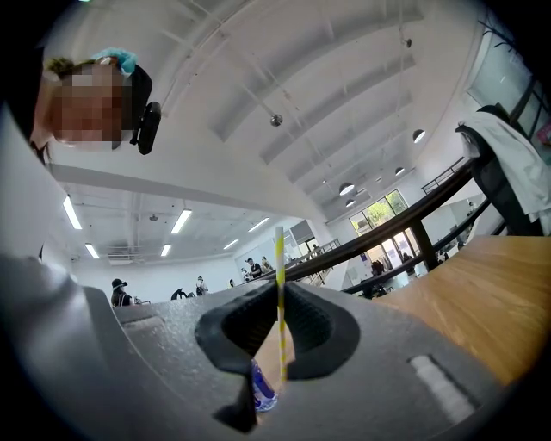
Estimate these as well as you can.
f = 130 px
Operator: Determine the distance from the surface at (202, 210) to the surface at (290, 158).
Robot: Roughly 11.0 ft
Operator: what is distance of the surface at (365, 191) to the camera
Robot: Roughly 18.8 ft
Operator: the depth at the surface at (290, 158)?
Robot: Roughly 12.7 ft
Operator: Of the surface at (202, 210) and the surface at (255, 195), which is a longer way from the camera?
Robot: The surface at (202, 210)
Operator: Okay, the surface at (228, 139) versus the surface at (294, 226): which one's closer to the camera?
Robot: The surface at (228, 139)
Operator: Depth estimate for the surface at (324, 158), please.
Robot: Roughly 13.6 ft
